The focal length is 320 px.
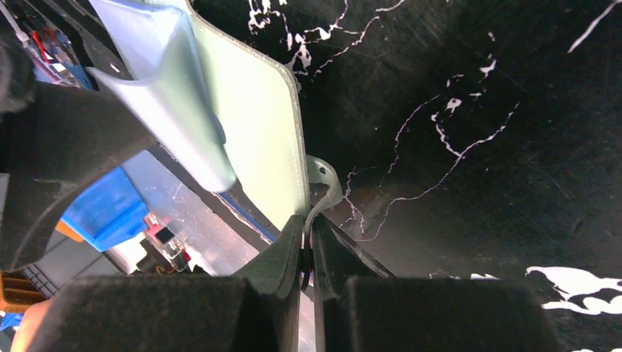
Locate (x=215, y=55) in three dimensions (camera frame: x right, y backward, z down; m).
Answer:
(-0.040, -0.132, -0.052)

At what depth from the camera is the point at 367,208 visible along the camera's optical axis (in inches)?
5.78

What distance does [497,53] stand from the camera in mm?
72

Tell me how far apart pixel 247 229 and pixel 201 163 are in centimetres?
11.8

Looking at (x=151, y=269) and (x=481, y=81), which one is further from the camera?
(x=151, y=269)

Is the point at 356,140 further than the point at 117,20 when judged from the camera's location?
No

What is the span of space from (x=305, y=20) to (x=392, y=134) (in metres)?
0.046

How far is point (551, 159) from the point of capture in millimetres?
80

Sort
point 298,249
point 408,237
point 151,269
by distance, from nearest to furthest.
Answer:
point 298,249, point 408,237, point 151,269

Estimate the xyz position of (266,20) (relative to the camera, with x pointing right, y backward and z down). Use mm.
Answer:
(-16, -111, -55)

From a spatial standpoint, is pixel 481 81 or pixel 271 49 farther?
pixel 271 49

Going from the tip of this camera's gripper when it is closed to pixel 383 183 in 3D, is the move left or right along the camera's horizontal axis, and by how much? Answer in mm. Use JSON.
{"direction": "right", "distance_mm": 31}

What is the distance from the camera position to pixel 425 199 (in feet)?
0.389

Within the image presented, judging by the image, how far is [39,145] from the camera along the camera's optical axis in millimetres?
158

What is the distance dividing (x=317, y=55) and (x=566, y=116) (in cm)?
7.1

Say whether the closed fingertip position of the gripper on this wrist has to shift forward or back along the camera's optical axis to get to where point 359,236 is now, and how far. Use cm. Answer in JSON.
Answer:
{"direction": "forward", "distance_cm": 1.9}

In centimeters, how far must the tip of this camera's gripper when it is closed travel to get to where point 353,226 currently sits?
3.0

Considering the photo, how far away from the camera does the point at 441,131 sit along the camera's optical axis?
9.5 cm

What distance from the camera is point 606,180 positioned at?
0.245 ft

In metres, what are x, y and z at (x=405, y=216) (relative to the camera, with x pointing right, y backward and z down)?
(0.039, -0.133, 0.016)

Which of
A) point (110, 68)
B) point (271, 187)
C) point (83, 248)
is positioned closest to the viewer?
point (271, 187)

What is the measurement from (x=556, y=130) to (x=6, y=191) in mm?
228

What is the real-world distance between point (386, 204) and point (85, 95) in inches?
6.13

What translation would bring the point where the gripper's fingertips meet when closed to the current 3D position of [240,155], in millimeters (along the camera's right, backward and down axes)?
(-37, -23, -32)

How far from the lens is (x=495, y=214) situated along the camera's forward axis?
10.2cm

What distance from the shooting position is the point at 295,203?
0.488 feet

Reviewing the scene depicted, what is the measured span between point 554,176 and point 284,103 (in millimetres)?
84
